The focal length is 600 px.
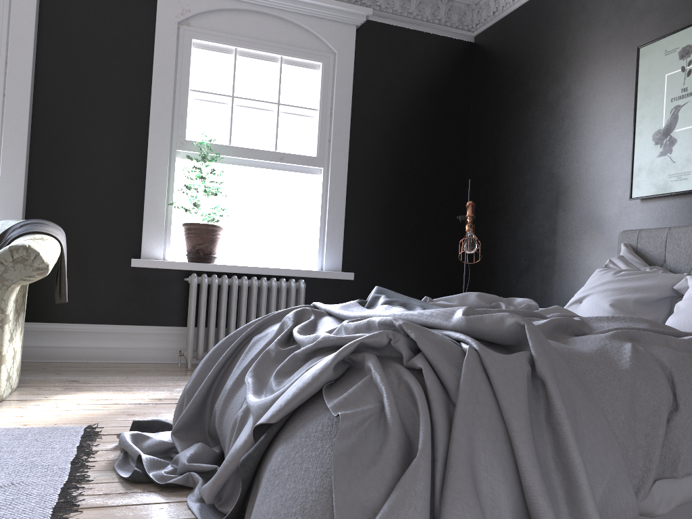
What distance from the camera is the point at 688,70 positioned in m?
3.80

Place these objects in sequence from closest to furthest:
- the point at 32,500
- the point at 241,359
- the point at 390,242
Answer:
the point at 32,500 → the point at 241,359 → the point at 390,242

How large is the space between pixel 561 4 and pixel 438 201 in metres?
2.13

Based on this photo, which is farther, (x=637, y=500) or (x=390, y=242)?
(x=390, y=242)

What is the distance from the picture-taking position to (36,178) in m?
5.03

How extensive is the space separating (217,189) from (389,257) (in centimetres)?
184

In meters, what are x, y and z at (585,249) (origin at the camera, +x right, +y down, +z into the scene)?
(1.86, -0.17, 4.65)

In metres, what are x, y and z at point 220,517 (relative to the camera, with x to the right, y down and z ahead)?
(-0.43, 0.84, 2.05)

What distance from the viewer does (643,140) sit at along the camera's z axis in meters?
4.12

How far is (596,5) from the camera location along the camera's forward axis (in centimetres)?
470

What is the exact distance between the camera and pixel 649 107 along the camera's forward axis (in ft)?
13.4

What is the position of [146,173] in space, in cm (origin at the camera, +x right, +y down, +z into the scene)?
(-173, -85, 519)

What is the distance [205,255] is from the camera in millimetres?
5204

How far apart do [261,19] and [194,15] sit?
0.60m

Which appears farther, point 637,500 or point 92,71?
point 92,71

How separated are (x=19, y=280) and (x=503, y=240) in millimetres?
4063

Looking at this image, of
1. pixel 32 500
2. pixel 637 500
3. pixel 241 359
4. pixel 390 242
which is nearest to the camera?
pixel 637 500

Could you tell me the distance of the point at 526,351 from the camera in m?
1.71

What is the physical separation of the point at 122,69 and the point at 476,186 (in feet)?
11.7

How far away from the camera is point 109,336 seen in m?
5.21

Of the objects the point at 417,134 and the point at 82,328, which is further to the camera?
the point at 417,134

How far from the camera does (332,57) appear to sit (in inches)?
228

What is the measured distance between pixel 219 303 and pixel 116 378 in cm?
115
